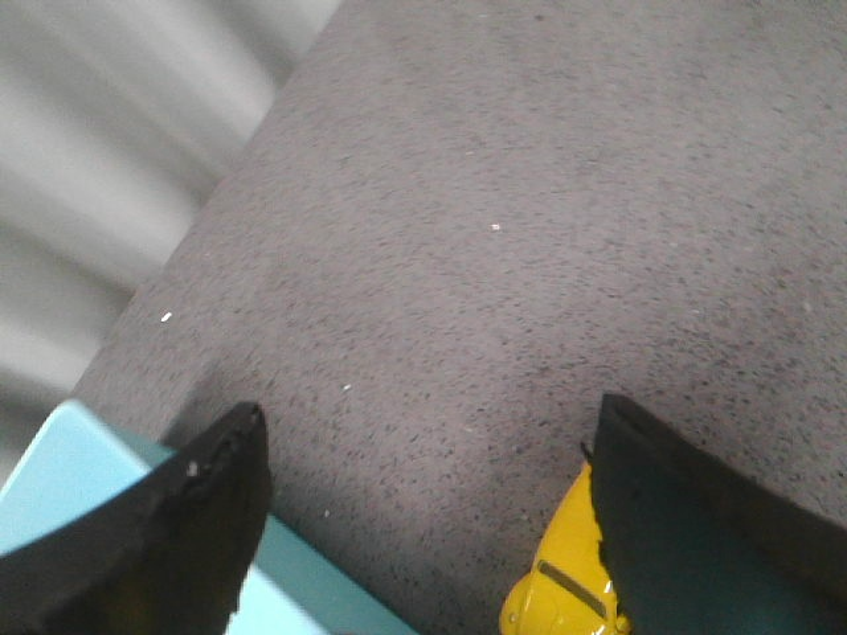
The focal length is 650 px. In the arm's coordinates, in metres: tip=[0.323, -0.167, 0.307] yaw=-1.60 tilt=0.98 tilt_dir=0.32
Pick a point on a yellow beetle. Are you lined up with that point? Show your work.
Yellow beetle: at (565, 595)
Going straight down, the gripper lands at: (621, 593)
Gap right in the picture ~ -0.014 m
Gap up in the picture ~ -0.004 m
Picture right, in the arm's axes = (cos(yaw), sin(yaw)) = (cos(-1.60), sin(-1.60)) = (-0.029, -1.000)
Picture up, in the arm's axes = (-sin(yaw), cos(yaw)) = (1.000, -0.029)
Move = gap right * picture right + gap up * picture up = -0.014 * (-0.029, -1.000) + (-0.004) * (1.000, -0.029) = (-0.004, 0.014) m
New position = tip + move = (0.323, -0.167) + (-0.004, 0.014) = (0.319, -0.153) m
Distance to move = sqrt((-0.004)**2 + 0.014**2) = 0.015 m
Lined up (within 0.02 m)? 0.015 < 0.02, so yes
